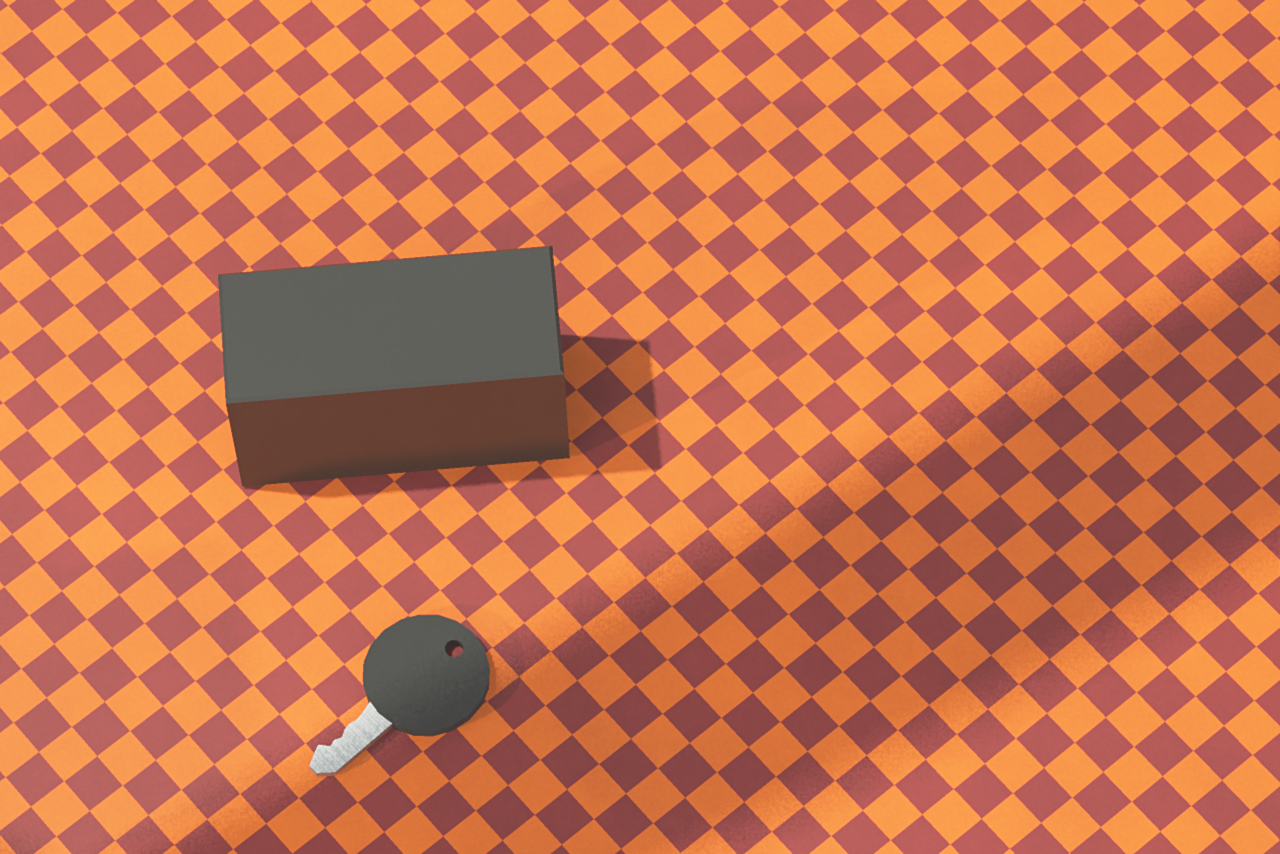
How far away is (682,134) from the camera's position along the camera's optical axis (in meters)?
1.17

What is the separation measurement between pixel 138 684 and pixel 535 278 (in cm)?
12.2

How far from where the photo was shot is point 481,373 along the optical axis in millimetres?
1092

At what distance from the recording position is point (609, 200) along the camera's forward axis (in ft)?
3.80

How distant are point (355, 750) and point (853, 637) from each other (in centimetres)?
10.9

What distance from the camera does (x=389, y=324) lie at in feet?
3.60

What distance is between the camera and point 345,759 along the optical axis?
109.7 centimetres

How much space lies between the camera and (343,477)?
1128mm

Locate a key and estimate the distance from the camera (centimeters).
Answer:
(412, 687), 110.4 centimeters

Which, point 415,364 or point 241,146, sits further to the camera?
point 241,146

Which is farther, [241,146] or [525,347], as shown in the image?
[241,146]

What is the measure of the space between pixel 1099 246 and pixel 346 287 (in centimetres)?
17.2

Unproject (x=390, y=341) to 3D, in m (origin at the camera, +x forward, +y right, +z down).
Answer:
(1.095, -0.053, -0.018)

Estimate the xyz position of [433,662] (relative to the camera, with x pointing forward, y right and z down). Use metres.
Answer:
(1.106, -0.044, 0.050)

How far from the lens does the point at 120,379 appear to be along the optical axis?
1.14m

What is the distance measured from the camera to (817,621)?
111.2 centimetres

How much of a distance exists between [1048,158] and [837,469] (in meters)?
0.09

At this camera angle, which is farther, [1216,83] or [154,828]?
[1216,83]
